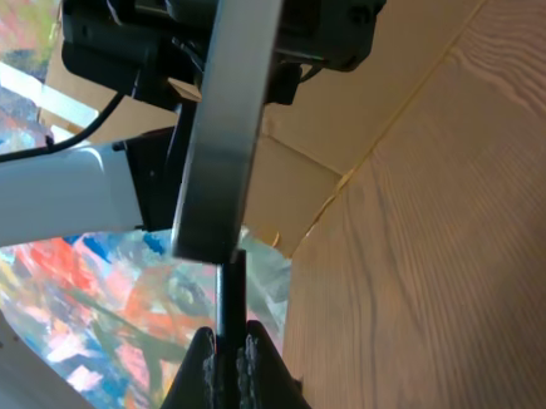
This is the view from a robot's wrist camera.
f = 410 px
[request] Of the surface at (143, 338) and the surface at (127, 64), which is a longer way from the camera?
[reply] the surface at (143, 338)
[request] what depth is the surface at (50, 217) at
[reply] approx. 24.8 cm
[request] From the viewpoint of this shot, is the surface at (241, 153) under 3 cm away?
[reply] nope
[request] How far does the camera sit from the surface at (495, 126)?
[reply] approx. 42.6 cm
